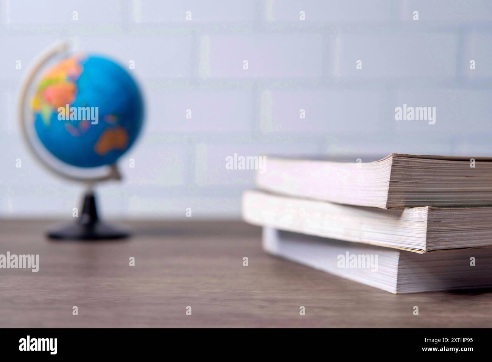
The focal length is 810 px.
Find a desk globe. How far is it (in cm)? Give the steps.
Pixel: (80, 125)
Endpoints: (67, 42), (94, 239)
Size in the image = √((94 − 67)² + (239 − 42)²) = 199 px
True size ≈ 20.4 cm
Depth = focal length × true size / size in the image = 810 × 20.4 / 199 = 83.0 cm
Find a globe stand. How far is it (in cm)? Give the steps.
Pixel: (87, 226)
Endpoints: (47, 232), (128, 232)
Size in the image = 128 − 47 = 81 px
True size ≈ 8.5 cm
Depth = focal length × true size / size in the image = 810 × 8.5 / 81 = 85.0 cm
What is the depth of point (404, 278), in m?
0.62
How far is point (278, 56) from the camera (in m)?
1.07
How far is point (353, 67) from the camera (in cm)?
108.0
